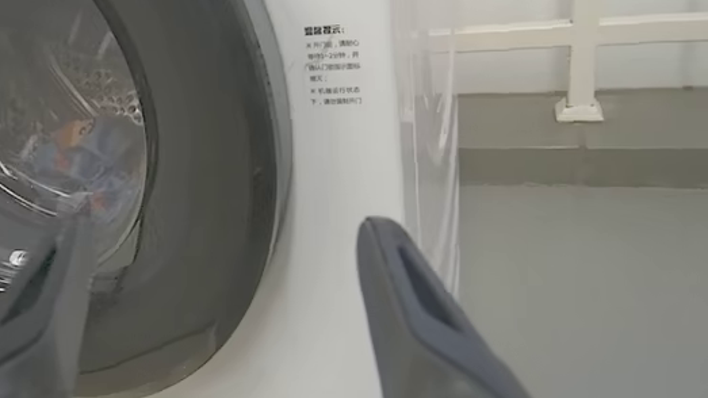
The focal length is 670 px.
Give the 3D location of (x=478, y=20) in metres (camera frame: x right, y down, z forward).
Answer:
(0.199, -0.289, 1.102)

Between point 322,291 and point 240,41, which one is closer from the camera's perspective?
point 240,41

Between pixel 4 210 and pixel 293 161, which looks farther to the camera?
pixel 4 210

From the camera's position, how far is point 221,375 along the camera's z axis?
1.554 ft

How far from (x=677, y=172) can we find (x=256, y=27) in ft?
2.909

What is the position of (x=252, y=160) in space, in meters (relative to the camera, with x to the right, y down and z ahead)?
(-0.052, -0.020, 0.340)

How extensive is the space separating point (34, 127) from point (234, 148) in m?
0.283

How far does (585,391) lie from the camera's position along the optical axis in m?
0.756

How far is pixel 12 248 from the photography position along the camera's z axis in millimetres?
490

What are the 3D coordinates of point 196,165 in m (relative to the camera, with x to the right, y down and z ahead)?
(-0.084, -0.018, 0.352)

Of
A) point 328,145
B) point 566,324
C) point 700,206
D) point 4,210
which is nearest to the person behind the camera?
point 328,145

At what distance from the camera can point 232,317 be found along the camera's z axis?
0.393m

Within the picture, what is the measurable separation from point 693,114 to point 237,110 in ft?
3.150

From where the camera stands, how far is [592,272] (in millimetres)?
924

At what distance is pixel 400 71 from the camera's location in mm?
355

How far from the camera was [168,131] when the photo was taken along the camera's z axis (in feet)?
1.152

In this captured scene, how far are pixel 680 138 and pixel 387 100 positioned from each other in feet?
2.731

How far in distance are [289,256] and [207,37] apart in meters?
0.156

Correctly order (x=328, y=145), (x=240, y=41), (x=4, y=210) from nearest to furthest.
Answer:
(x=240, y=41) < (x=328, y=145) < (x=4, y=210)

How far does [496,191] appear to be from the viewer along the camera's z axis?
111.1 cm

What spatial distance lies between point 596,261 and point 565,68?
32.9 centimetres

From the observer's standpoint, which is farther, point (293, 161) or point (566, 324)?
point (566, 324)

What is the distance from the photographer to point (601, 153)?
1050mm
